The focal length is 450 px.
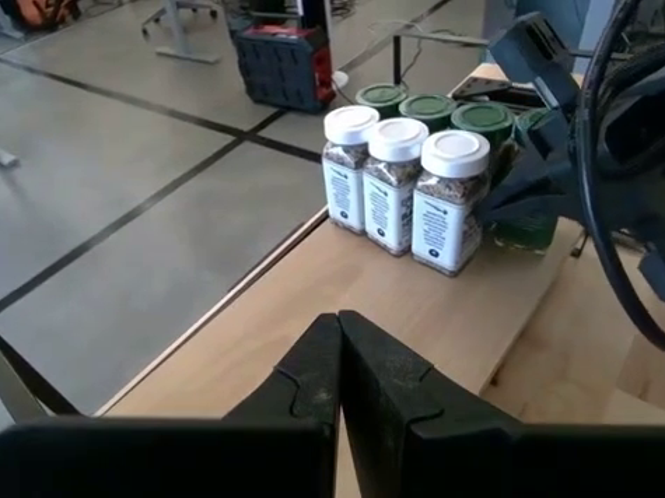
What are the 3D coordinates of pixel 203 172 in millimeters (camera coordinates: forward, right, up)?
(2142, -622, 367)

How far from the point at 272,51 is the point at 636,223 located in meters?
2.348

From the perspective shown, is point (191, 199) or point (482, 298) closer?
point (482, 298)

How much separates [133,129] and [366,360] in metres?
2.869

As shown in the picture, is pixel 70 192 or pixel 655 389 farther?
pixel 70 192

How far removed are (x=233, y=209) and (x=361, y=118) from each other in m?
1.599

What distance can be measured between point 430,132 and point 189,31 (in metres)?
4.017

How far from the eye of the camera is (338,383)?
0.072 metres

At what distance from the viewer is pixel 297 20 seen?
2339 millimetres

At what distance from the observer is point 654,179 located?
220mm

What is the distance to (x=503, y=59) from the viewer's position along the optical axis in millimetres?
261

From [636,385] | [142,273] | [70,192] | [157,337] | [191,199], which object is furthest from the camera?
[70,192]

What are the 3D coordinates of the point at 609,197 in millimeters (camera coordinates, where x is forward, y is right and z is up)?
(225, 130, 24)

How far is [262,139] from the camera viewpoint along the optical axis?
7.553 feet

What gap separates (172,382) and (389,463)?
29.4 centimetres

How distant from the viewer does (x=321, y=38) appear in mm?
2254

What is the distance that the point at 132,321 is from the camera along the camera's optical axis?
1.494 metres

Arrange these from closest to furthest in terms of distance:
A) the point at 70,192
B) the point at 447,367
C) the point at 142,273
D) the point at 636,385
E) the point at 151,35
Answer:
the point at 447,367
the point at 636,385
the point at 142,273
the point at 70,192
the point at 151,35

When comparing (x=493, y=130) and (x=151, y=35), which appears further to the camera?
(x=151, y=35)

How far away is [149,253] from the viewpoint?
1745mm

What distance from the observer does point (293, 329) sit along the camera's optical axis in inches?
13.81

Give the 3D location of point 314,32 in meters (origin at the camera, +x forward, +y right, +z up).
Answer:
(2.212, -0.092, 1.053)

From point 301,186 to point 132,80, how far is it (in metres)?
2.019
